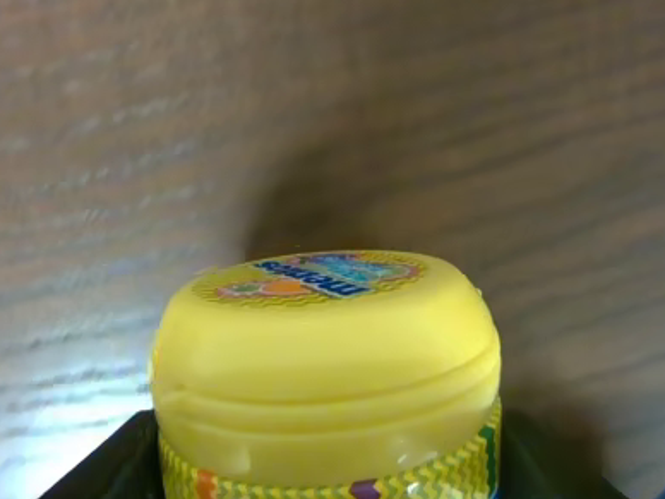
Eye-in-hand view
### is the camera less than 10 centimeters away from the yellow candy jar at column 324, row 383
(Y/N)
Y

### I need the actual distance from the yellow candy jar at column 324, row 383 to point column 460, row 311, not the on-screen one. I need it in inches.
0.9 inches

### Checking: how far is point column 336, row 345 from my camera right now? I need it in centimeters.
7.3 centimeters

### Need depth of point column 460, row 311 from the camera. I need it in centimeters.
8.2 centimeters

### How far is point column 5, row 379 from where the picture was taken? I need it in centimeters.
12.5 centimeters

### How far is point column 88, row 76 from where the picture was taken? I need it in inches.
4.5 inches

